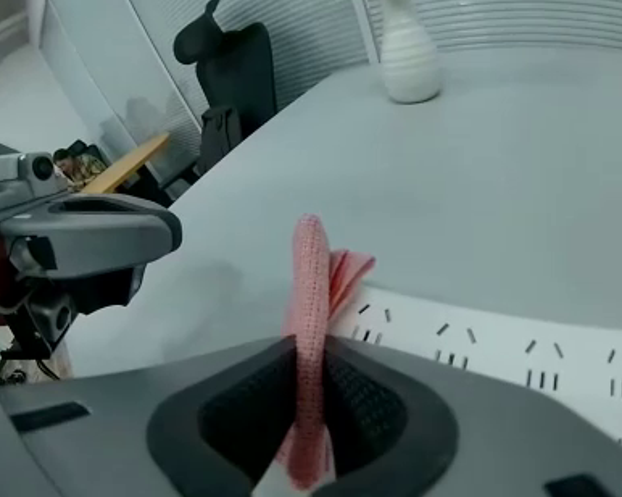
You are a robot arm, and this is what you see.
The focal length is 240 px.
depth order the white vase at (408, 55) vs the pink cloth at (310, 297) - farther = the white vase
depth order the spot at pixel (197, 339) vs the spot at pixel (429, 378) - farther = the spot at pixel (197, 339)
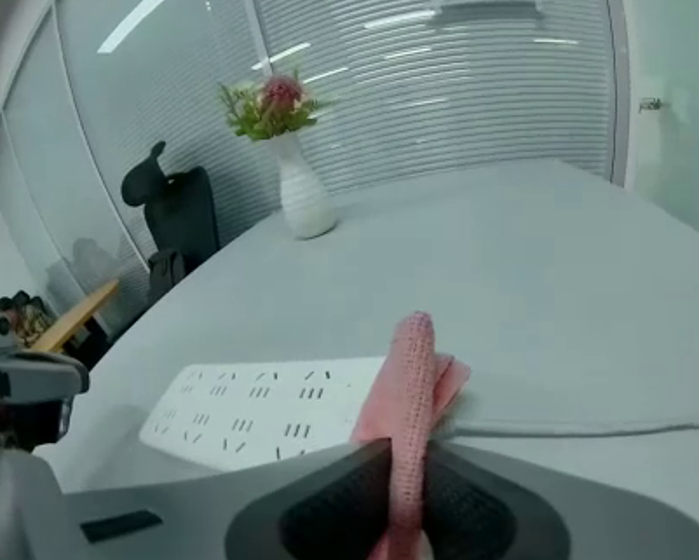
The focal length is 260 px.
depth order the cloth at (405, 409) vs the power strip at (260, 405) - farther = the power strip
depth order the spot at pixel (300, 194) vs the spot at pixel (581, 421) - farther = the spot at pixel (300, 194)
